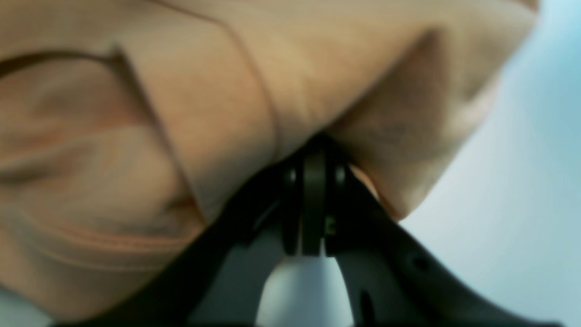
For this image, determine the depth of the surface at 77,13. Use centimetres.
9.1 cm
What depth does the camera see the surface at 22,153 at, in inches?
3.6 in
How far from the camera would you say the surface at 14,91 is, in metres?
0.092 m
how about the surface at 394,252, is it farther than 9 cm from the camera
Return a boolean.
false
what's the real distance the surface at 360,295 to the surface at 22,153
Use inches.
4.5 in
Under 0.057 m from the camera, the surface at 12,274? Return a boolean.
false
